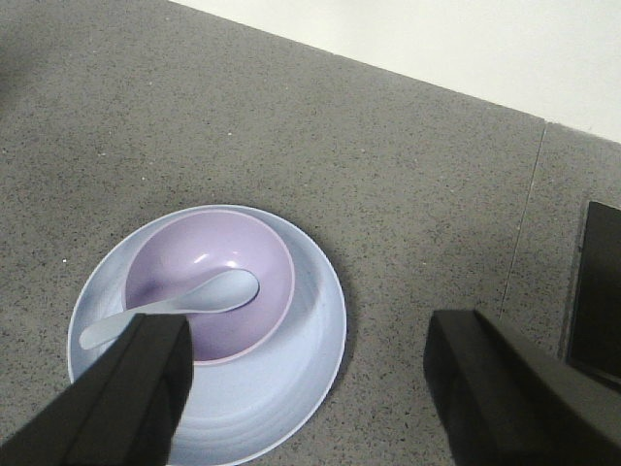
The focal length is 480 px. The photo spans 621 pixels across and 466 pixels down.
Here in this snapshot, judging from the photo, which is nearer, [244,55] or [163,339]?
[163,339]

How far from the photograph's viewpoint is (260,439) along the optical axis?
34.6 centimetres

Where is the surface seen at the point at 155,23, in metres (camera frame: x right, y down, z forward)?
(-0.211, -0.259, 0.649)

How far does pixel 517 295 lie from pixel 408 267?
102mm

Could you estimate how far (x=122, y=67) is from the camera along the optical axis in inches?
23.43

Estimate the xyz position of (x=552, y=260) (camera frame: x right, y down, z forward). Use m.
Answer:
(0.231, 0.043, 0.471)

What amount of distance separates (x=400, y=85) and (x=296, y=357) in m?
0.370

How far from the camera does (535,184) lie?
524 mm

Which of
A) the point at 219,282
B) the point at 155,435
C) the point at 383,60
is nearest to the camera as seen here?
the point at 155,435

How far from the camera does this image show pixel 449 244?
47.4 centimetres

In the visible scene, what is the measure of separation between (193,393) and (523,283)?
12.17 inches

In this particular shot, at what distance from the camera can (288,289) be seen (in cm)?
37.6

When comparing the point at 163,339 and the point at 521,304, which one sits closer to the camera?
the point at 163,339

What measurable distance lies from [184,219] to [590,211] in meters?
0.406

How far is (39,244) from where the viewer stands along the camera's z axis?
449 mm

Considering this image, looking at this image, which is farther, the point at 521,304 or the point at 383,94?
the point at 383,94

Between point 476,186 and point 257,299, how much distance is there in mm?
266

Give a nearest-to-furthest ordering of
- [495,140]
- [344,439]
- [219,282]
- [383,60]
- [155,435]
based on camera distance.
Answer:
1. [155,435]
2. [344,439]
3. [219,282]
4. [495,140]
5. [383,60]

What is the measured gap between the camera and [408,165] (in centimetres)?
52.9

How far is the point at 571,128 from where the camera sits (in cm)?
57.5

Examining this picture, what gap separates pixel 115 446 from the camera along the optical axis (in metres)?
0.070

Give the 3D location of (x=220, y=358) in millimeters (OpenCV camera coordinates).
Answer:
(-66, 101, 344)

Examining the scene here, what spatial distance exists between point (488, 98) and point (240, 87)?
302mm
